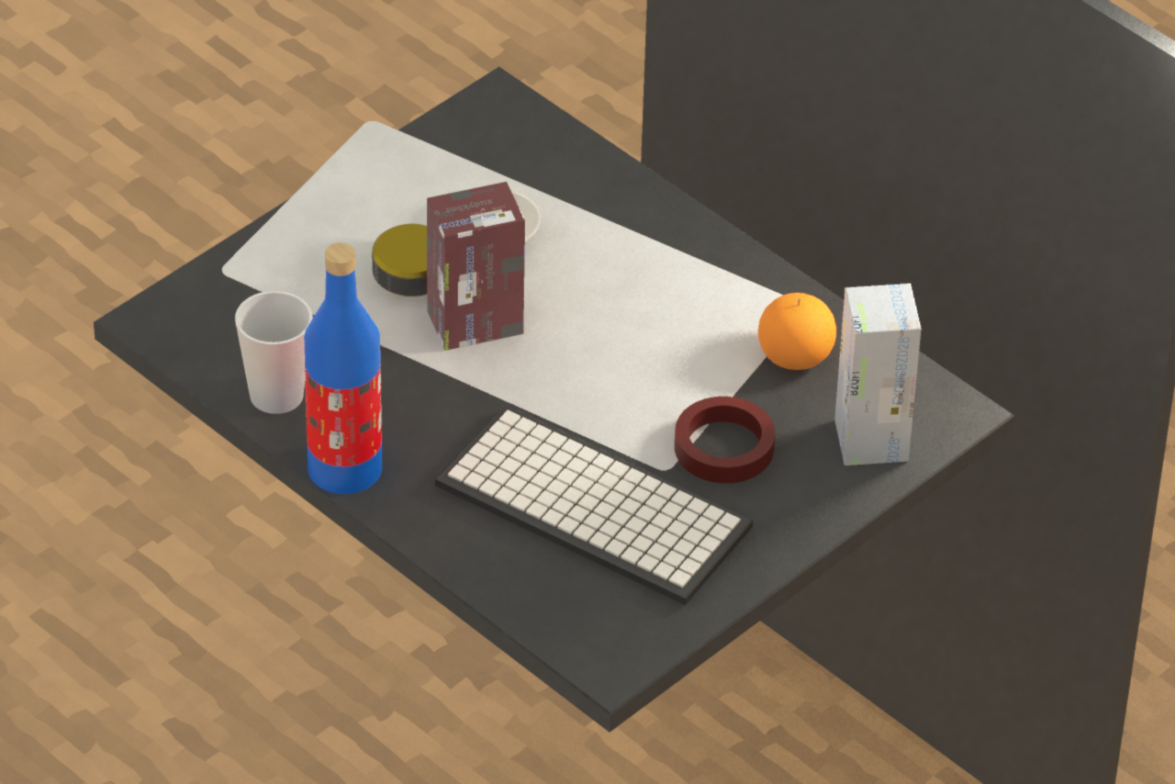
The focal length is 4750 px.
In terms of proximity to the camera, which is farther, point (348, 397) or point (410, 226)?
point (410, 226)

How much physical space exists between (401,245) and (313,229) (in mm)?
120

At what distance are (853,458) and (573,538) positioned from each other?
313 millimetres

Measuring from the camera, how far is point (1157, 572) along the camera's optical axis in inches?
239.13

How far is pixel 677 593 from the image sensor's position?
4.74m

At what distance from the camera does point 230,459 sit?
6185 mm

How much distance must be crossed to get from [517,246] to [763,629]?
1.19 metres

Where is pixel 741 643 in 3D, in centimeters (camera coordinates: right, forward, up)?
(19.4, 597.3, -31.6)

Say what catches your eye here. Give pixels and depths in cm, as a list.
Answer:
- box [877, 374]: 480.1 cm
- bottle [342, 384]: 473.7 cm

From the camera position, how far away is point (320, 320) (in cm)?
471.1

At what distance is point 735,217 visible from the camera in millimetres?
5591

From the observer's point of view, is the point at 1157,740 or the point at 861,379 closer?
the point at 861,379

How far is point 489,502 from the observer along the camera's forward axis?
4.82 meters

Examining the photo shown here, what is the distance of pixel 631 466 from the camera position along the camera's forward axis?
486.4 cm

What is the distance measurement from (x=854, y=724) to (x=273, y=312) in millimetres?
1269

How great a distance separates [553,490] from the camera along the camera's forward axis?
483.3 centimetres

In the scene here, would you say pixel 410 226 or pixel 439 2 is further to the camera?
pixel 439 2

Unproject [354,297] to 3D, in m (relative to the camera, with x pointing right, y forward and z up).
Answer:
(-0.230, 4.696, 0.093)
